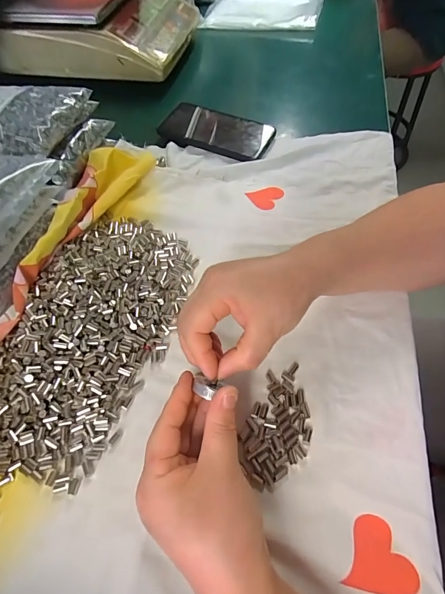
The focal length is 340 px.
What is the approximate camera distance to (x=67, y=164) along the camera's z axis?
39.7cm

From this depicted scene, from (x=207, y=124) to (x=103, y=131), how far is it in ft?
0.496

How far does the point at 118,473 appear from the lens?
26.6cm

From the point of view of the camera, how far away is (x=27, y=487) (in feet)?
0.862

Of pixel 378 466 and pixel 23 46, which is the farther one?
pixel 23 46

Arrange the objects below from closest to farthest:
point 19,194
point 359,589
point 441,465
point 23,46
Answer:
1. point 359,589
2. point 19,194
3. point 441,465
4. point 23,46

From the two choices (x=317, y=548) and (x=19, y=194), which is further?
(x=19, y=194)

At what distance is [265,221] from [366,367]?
0.629 feet

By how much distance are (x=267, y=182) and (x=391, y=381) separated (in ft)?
0.899

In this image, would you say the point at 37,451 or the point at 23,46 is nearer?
the point at 37,451

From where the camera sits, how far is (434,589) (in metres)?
0.222

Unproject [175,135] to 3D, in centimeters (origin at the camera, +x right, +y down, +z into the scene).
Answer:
(-6.8, -23.4, 47.9)

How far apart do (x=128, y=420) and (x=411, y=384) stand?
9.42 inches

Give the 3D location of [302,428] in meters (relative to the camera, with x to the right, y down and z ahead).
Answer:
(0.063, 0.103, 0.273)

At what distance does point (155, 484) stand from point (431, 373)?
0.393m

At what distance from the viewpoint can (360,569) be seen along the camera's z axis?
225 mm

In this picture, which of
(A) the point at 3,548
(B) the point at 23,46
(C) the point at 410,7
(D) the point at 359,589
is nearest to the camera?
(D) the point at 359,589

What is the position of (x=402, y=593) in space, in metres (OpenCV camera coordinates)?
(0.111, 0.182, 0.218)

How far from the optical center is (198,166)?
45.1cm

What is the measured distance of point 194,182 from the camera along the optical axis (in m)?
0.433

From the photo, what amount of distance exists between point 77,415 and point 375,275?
27.2 cm

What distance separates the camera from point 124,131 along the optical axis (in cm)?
60.3

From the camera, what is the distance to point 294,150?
1.473 ft
